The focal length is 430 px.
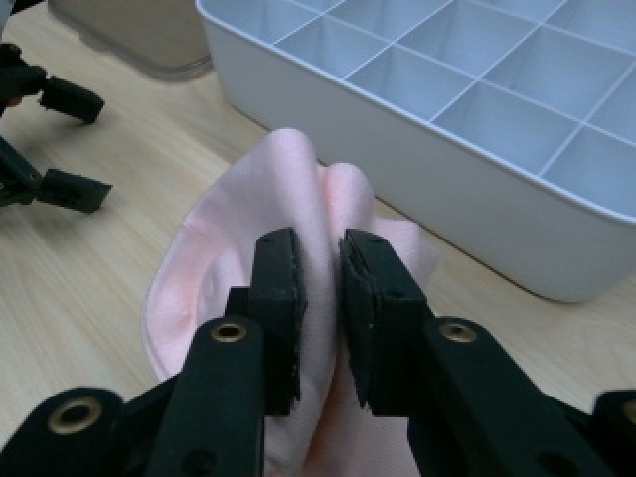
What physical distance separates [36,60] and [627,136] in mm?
482

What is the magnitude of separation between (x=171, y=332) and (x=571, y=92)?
1.002ft

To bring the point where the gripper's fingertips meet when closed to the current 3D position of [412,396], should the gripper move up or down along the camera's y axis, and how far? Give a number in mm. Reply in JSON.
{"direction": "down", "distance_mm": 21}

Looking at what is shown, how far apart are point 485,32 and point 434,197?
16.4 centimetres

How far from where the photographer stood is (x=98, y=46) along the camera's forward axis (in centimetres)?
38.8

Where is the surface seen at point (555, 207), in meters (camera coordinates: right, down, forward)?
(0.098, -0.013, 0.188)

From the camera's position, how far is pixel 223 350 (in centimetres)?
6.4

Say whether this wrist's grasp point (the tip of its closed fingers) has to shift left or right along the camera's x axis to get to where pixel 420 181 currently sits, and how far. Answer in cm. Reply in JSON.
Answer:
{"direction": "right", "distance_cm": 5.5}

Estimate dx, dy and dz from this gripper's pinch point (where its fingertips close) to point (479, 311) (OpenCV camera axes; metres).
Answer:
(0.087, 0.033, 0.128)

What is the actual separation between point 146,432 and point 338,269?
5.3 cm

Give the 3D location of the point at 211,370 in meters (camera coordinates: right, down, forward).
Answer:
(-0.015, 0.019, 0.060)

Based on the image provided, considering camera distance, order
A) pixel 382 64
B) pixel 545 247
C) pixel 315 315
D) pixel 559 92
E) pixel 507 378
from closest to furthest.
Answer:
1. pixel 507 378
2. pixel 315 315
3. pixel 545 247
4. pixel 382 64
5. pixel 559 92

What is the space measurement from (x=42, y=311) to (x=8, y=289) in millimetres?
30

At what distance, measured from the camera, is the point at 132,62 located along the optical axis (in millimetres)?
371

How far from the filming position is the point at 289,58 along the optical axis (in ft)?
0.78

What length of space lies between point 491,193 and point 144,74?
0.31 m

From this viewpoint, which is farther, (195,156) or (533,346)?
(195,156)

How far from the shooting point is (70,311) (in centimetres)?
23.5

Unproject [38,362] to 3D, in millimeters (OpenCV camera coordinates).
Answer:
(-149, 66, 217)

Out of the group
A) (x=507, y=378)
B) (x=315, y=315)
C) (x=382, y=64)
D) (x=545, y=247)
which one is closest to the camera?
(x=507, y=378)

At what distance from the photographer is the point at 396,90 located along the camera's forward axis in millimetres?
308

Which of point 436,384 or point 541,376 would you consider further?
point 541,376

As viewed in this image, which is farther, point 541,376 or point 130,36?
point 130,36

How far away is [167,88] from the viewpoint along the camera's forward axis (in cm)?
35.4

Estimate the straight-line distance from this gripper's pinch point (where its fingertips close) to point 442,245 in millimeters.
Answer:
169

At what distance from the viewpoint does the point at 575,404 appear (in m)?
0.21

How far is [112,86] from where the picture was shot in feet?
1.17
